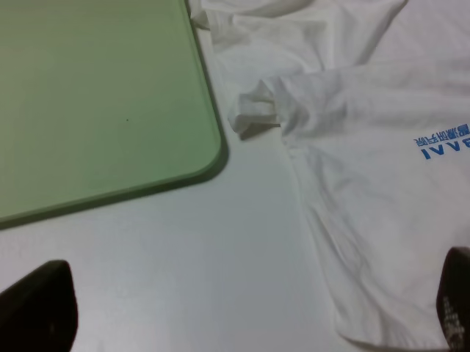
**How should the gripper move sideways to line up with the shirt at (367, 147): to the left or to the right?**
right

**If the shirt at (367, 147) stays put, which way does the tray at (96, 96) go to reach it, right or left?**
right

